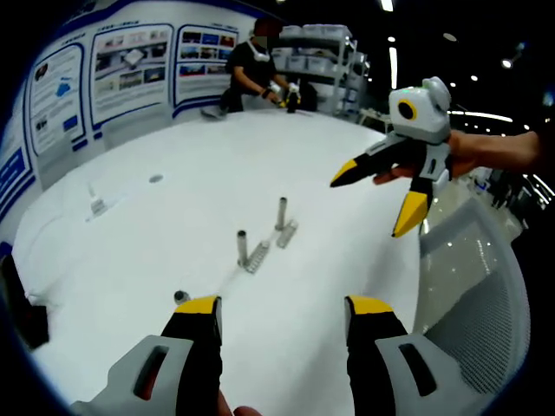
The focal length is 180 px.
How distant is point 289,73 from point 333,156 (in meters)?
2.190

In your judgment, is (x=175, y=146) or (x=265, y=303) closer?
(x=265, y=303)

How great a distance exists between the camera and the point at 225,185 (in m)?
0.383

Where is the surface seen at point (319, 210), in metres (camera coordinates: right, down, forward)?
(0.075, -0.004, 0.348)

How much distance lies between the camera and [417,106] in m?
0.131

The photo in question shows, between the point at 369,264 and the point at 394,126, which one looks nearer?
the point at 394,126

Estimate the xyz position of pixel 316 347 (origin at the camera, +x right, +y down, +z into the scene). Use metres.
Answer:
(0.038, 0.146, 0.156)

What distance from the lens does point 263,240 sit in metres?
0.273

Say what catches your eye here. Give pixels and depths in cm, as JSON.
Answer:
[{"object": "person", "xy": [251, 64], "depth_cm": 107.4}]

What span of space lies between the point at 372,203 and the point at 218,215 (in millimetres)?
333

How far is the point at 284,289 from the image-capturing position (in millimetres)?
213

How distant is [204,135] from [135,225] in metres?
0.541

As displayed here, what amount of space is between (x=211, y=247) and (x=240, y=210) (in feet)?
0.312

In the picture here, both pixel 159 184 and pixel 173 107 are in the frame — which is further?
pixel 173 107

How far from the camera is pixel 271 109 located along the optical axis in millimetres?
1443

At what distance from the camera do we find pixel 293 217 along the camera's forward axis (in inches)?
12.66

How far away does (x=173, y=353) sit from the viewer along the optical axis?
44 millimetres

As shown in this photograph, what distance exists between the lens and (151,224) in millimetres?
264
